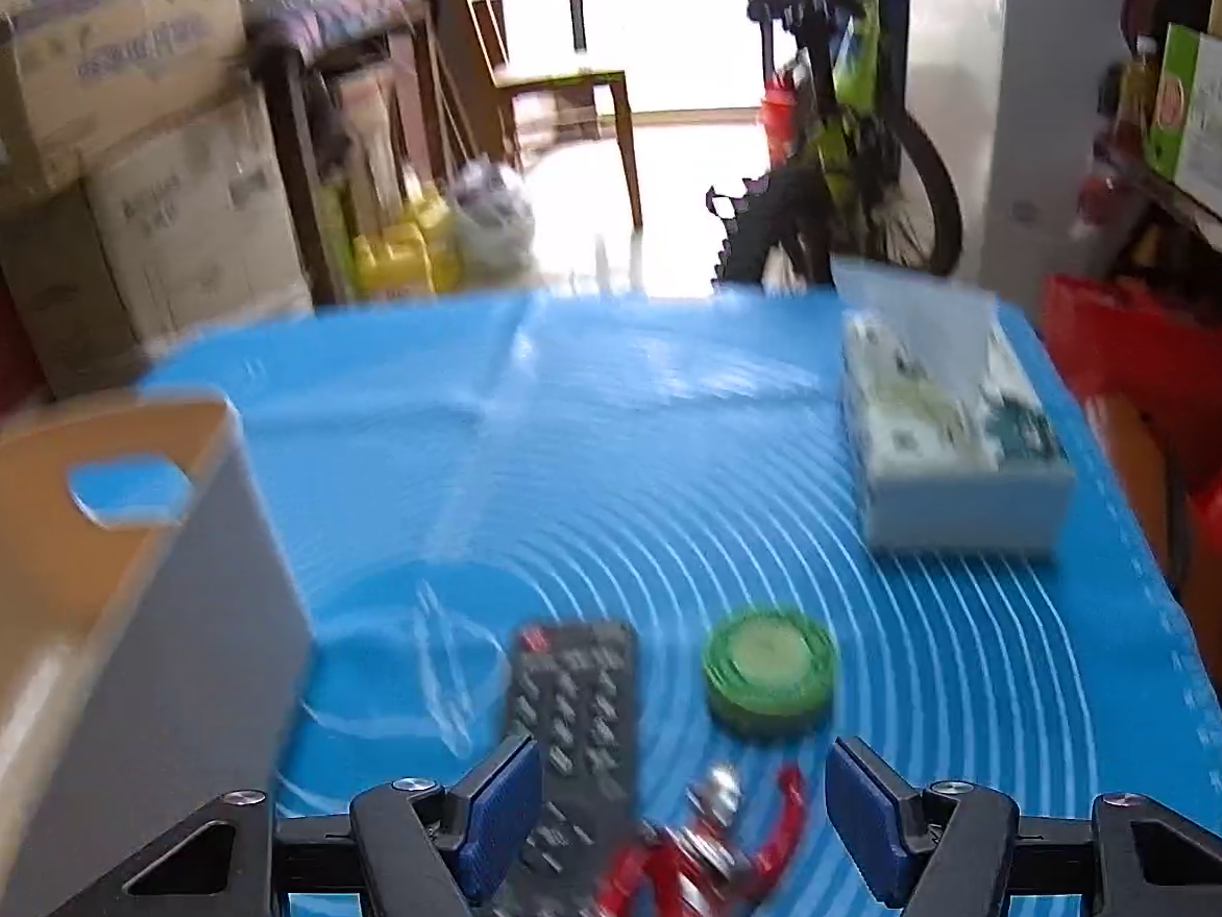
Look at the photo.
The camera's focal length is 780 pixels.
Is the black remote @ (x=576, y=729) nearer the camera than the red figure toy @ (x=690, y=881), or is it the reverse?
red figure toy
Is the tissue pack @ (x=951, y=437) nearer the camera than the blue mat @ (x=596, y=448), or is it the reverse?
tissue pack
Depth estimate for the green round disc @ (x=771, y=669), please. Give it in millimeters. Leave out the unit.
274
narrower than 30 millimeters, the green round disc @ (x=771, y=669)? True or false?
false
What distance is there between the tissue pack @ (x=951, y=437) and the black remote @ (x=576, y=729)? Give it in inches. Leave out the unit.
7
